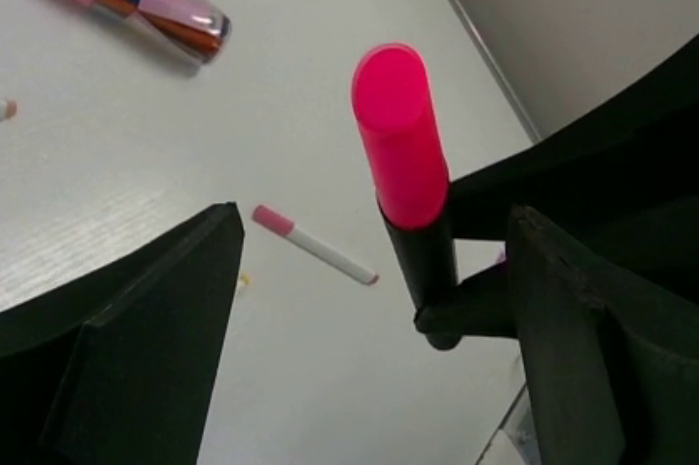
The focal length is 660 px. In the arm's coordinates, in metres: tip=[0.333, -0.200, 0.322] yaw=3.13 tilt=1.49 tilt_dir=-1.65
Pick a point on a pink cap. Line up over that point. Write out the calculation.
Pink cap: pixel (392, 95)
Spot straight below the gripper: (366, 218)
Offset right in the image ≈ -0.016 m (measured in the arm's xy plane; from this camera angle, the point appears right of the landing spot)
Offset up in the image ≈ 0.011 m
Image right, in the arm's axes = (cos(yaw), sin(yaw)) = (cos(3.13), sin(3.13)) = (-1.000, 0.012)
Image up, in the arm's axes = (-sin(yaw), cos(yaw)) = (-0.012, -1.000)
Move = offset right × image right + offset up × image up = -0.016 × (-1.000, 0.012) + 0.011 × (-0.012, -1.000) = (0.016, -0.011) m
New position = tip + move = (0.333, -0.200) + (0.016, -0.011) = (0.349, -0.211) m
Distance to move = √(0.016² + (-0.011)²) = 0.019 m
Lined up already (within 0.02 m)? 0.019 < 0.02, so yes
